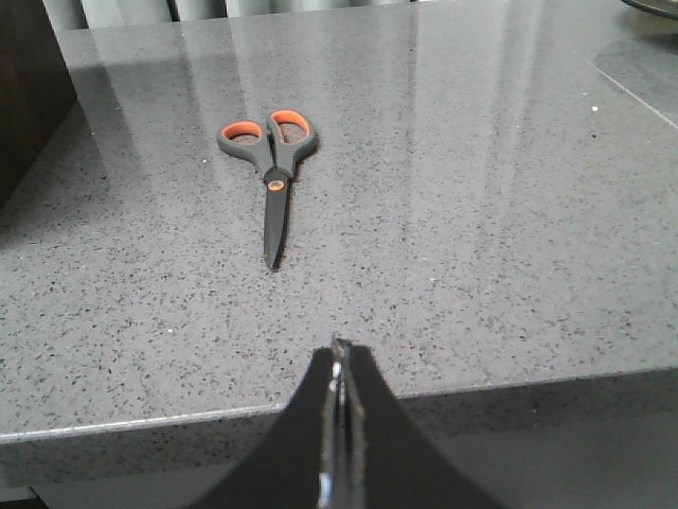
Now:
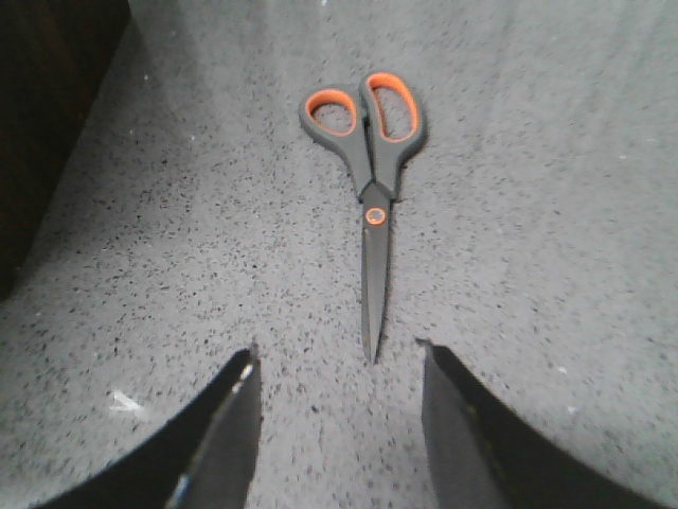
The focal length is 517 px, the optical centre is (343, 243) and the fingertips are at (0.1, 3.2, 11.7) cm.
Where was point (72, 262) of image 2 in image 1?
[18, 242]
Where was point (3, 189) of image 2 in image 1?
out of view
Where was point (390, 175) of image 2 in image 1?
[288, 162]
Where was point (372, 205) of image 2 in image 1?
[274, 179]
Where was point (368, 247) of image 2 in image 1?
[269, 203]
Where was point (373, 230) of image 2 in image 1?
[274, 194]
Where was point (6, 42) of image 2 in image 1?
out of view
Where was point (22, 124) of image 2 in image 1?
out of view
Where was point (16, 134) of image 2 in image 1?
out of view
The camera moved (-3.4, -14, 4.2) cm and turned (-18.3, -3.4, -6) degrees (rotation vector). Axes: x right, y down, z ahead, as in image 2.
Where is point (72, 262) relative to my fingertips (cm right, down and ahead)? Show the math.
Match in image 1: (18, 242)
Lens distortion: small
With the camera's turn undone = (18, 242) rotated by (18.3, 3.4, 6) degrees = (51, 40)
Parallax in y = 40 − 262 = -222 px
Pixels from centre = 40 − 243 = -203 px
Depth = (focal length × move down − pixels from centre × move ahead) / parallax = (517 × (-14) − (-203) × 4.2) / (-222) = (-7238 − (-852.6)) / (-222) = -6385.4 / (-222) = 28.8 cm
Right of the camera ≈ -14.9 cm
Down from the camera ≈ 1.0 cm
From the fingertips = (right, down, depth) − fingertips = (-14.9, 1.0, 28.8) − (0.1, 3.2, 11.7) = (-15.0, -2.2, 17.1) cm
Would closing now pinch that exact spot? no
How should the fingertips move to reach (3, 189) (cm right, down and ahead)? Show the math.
Match in image 1: out of view, so can't triangulate
Depth by eye ≈ 27.0 cm
Right of the camera ≈ -17.5 cm
Down from the camera ≈ -2.8 cm
From the fingertips = (right, down, depth) − fingertips = (-17.5, -2.8, 27.0) − (0.1, 3.2, 11.7) = (-17.6, -6.0, 15.3) cm
Would closing now pinch that exact spot? no
